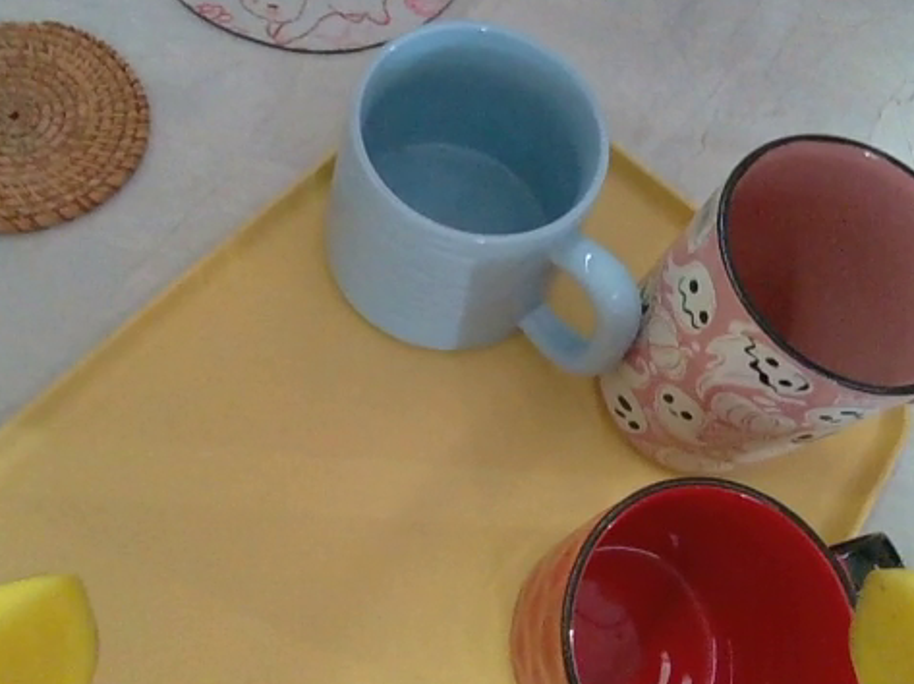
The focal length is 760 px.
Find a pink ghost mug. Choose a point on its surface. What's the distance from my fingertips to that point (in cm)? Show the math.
Where the fingertips would meet: at (472, 616), depth ≈ 9.3 cm
Pink ghost mug: at (822, 298), depth ≈ 27.8 cm
Forward = object depth − fingertip depth = 27.8 − 9.3 = 18.5 cm
Right of the fingertips ≈ 13.0 cm
Down from the fingertips ≈ -4.6 cm
Distance = √(forward² + right² + down²) = √(18.5² + 13.0² + (-4.6)²) = 23.1 cm
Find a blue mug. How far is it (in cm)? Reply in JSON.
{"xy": [470, 167], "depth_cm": 34.2}
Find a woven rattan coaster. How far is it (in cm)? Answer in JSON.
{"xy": [6, 128], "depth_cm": 31.7}
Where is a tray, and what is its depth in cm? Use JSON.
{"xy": [304, 509], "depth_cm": 28.0}
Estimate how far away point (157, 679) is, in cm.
25.0
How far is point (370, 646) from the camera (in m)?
0.266
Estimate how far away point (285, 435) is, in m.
0.289
